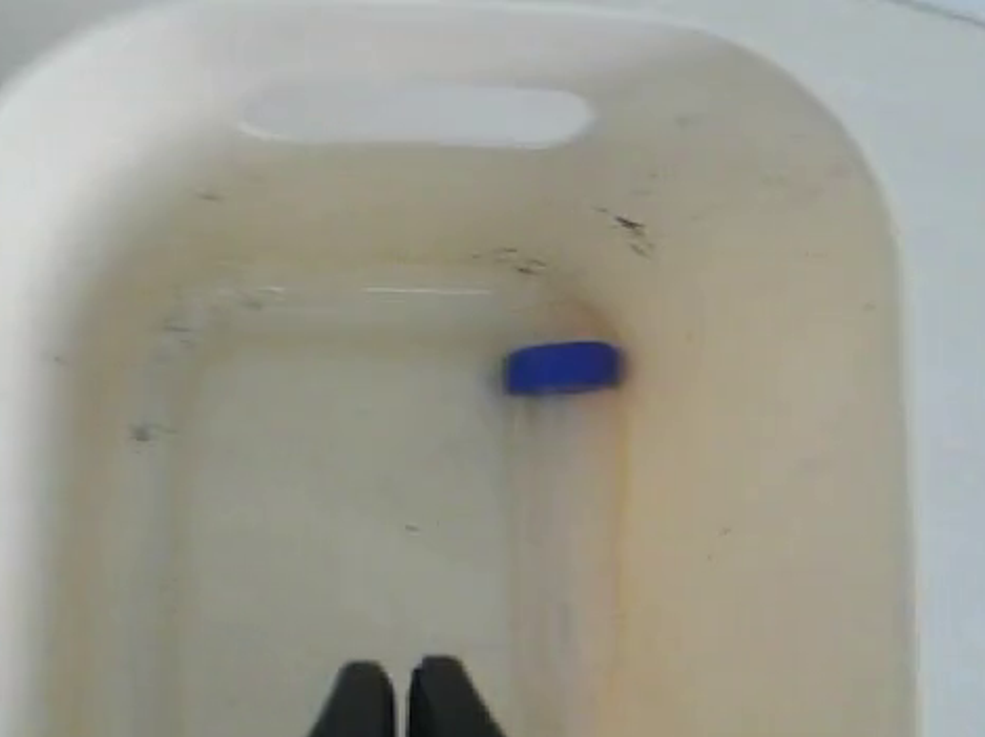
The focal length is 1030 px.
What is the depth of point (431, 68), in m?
0.212
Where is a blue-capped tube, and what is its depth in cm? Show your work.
Position in the image: (563, 368)
Edge pixels: (515, 571), (618, 571)
Size in the image = 618 - 515 = 103 px
True size: about 3.3 cm
Depth = focal length * true size / size in the image = 1030 * 3.3 / 103 = 33.0 cm
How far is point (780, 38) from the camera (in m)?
0.350
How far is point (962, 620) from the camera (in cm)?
34.2
